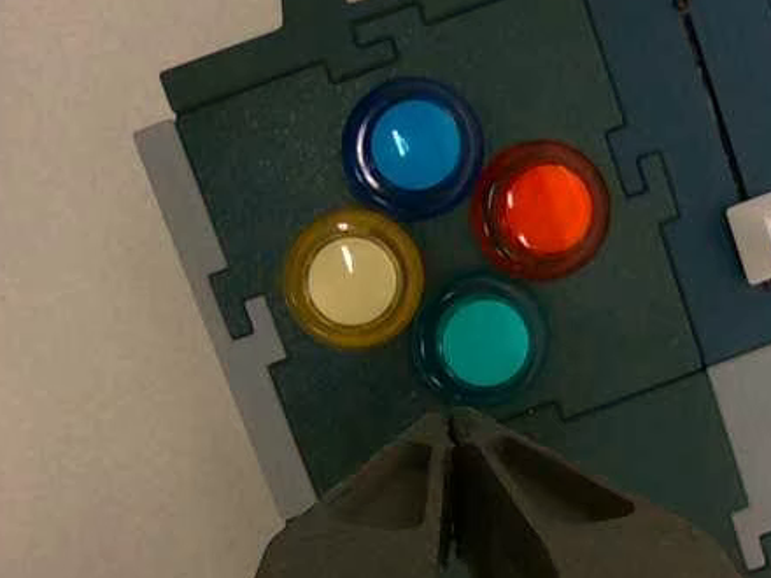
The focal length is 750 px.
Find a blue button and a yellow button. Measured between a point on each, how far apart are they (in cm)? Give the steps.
Blue button: pixel (416, 146), depth ≈ 16.6 cm
Yellow button: pixel (353, 279), depth ≈ 16.9 cm
Difference across the image ≈ 3.3 cm
Depth difference = 16.9 − 16.6 = 0.3 cm
Straight-line distance = √(difference across the image² + depth difference²) = √(3.3² + 0.3²) = 3.3 cm
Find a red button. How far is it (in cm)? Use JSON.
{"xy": [544, 209], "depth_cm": 16.8}
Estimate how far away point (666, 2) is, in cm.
17.4
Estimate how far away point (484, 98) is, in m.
0.17
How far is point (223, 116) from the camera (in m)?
0.17
